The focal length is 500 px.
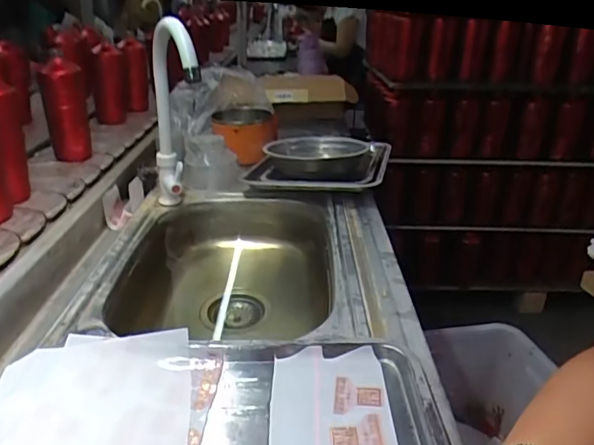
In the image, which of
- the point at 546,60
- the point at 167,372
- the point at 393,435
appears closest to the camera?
the point at 393,435

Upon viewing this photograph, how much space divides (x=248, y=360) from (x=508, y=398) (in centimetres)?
98.2

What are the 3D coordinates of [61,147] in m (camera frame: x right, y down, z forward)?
(-0.476, -0.151, 1.010)

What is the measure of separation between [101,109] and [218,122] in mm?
466

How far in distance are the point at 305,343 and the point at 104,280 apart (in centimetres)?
30.0

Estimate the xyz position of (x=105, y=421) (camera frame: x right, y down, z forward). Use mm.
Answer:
(-169, 175, 440)

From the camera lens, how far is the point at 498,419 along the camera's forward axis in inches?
50.58

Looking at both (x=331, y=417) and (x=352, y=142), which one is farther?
(x=352, y=142)

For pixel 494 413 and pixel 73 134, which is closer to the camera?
pixel 73 134

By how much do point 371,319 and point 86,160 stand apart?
0.714 m

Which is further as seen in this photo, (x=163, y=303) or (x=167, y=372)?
(x=163, y=303)

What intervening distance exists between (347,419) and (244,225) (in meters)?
0.542

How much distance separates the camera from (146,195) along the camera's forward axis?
905 millimetres

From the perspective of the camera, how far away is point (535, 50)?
65.50 inches

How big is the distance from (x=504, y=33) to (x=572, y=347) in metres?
1.145

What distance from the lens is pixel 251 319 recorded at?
70.4 centimetres

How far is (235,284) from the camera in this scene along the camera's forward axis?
781 mm

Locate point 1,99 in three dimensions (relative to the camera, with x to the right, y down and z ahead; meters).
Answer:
(-0.440, -0.183, 0.743)

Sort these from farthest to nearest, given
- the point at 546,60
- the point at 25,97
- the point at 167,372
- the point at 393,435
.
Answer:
1. the point at 546,60
2. the point at 25,97
3. the point at 167,372
4. the point at 393,435

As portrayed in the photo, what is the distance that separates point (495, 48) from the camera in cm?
162.4

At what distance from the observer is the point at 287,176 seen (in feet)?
2.925

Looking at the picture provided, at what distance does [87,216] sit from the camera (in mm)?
776

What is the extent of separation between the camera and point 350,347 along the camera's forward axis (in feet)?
1.668
